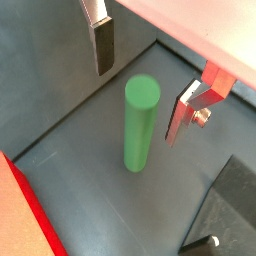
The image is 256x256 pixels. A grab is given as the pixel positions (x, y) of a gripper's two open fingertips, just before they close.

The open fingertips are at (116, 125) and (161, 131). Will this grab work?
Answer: Yes

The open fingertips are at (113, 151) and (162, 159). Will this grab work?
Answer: No

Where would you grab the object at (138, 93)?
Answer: [[114, 113], [165, 123]]

